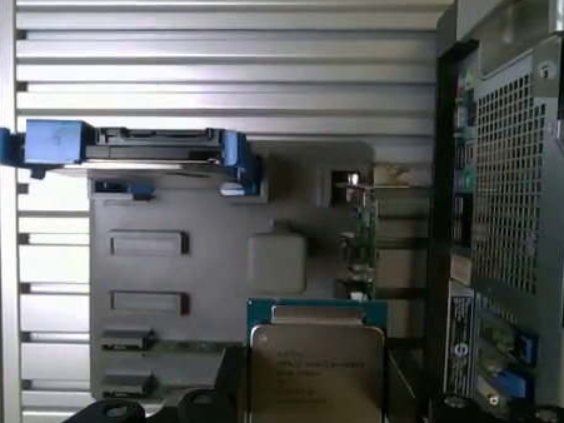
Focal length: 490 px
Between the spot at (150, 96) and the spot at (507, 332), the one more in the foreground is the spot at (507, 332).
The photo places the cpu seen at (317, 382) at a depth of 14.1 centimetres.
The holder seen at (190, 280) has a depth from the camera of 37.6 centimetres.
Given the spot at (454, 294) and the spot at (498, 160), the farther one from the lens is the spot at (454, 294).
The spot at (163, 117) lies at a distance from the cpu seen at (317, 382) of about 28.9 centimetres.
